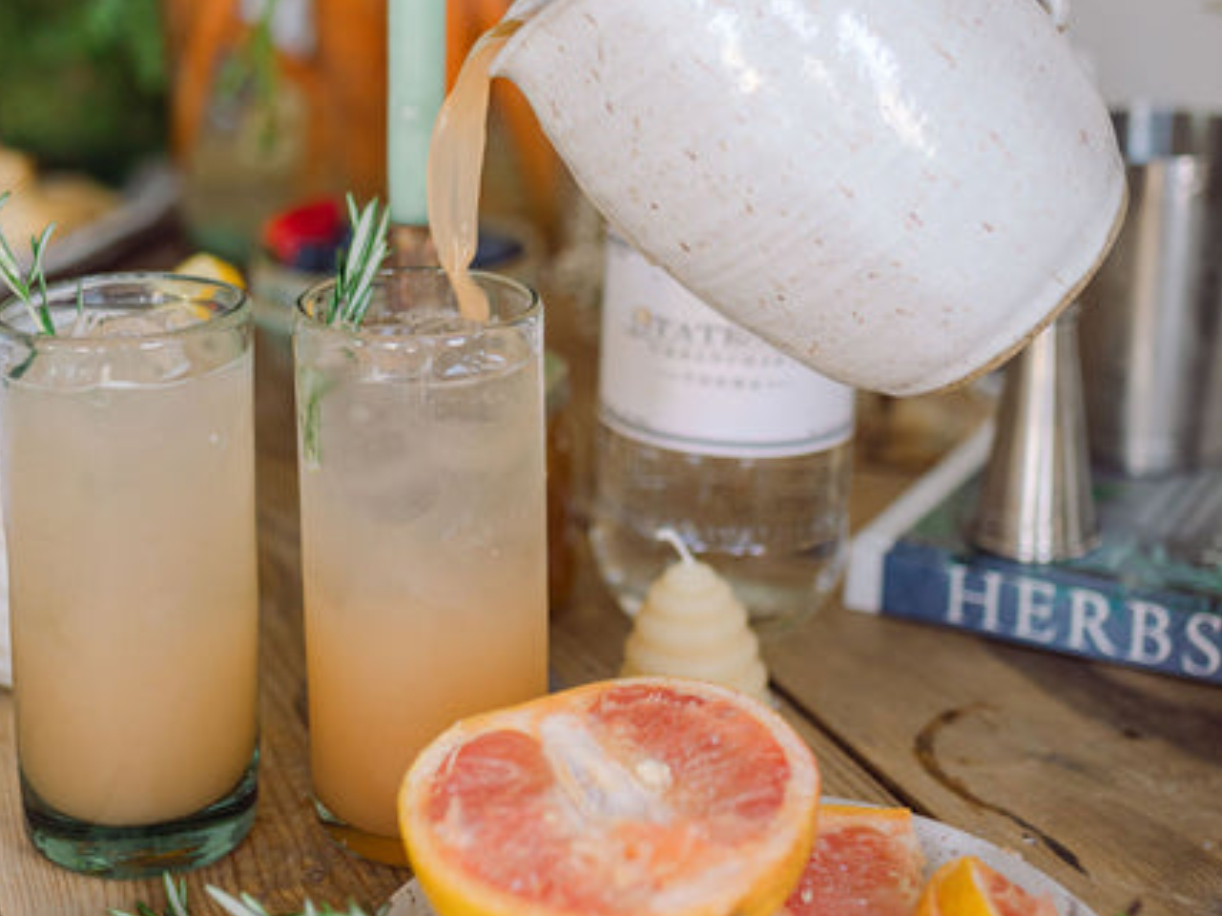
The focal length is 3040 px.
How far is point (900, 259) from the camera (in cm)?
71.9
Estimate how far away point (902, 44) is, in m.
0.708
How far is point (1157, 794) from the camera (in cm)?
82.1
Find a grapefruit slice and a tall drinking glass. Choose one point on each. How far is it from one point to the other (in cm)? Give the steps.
Grapefruit slice: pixel (611, 831), depth ≈ 68.6 cm
Tall drinking glass: pixel (130, 571), depth ≈ 76.1 cm
Offset across the image ≈ 12.8 cm
Depth offset = 76.1 − 68.6 = 7.5 cm
Total distance = √(offset across the image² + depth offset²) = √(12.8² + 7.5²) = 14.8 cm
